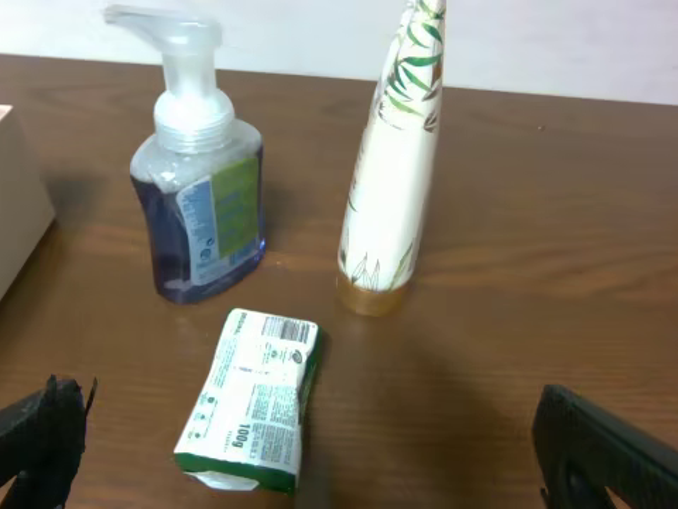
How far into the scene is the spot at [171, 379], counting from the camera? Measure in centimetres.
25.2 cm
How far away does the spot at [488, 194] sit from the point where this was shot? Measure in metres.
0.414 m
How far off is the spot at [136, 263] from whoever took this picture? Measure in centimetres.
31.4 cm
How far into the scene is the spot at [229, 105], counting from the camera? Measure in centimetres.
24.0 cm
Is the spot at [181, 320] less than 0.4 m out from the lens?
yes
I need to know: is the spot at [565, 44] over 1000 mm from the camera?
no
